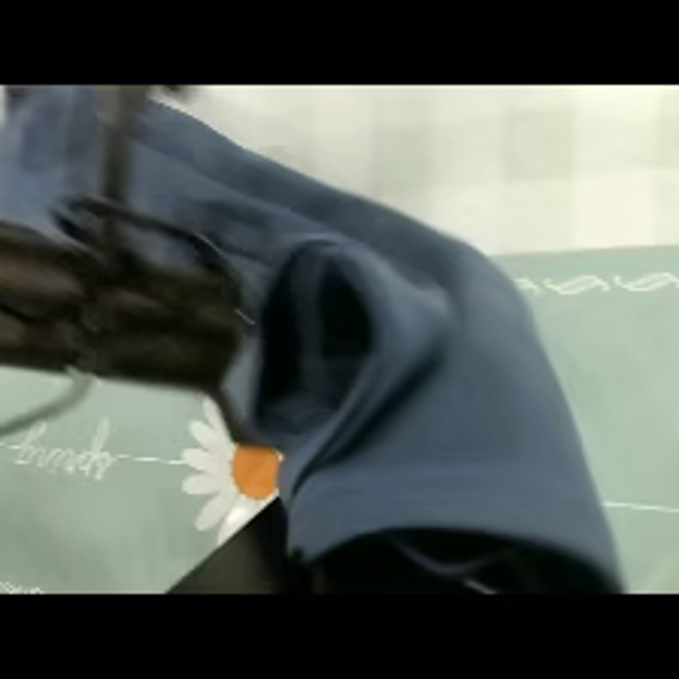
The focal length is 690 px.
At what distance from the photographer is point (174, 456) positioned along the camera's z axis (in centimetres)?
49.3

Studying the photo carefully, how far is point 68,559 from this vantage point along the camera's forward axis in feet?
1.756

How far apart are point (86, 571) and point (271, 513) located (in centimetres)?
39.8

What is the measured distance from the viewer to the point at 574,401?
37.4 cm

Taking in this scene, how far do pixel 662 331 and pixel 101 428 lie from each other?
1.244ft

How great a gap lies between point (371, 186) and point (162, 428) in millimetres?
222

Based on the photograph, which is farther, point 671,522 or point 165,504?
point 165,504

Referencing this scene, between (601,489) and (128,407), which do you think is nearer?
(601,489)

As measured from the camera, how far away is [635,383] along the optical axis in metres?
0.361

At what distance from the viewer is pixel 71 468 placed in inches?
21.18

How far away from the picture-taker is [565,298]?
379 millimetres

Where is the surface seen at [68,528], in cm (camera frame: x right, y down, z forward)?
(-17.5, 11.7, 53.7)

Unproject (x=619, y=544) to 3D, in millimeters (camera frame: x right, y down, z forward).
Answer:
(169, 87, 363)

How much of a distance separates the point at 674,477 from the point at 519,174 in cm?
18.2

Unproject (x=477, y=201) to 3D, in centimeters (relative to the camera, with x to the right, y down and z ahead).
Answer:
(10.5, -10.2, 40.1)

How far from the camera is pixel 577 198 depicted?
1.237ft

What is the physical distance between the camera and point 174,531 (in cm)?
49.2

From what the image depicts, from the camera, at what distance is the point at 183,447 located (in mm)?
490

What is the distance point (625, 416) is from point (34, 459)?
16.85 inches

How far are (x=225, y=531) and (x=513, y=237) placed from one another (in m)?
0.263

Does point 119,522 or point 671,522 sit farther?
point 119,522
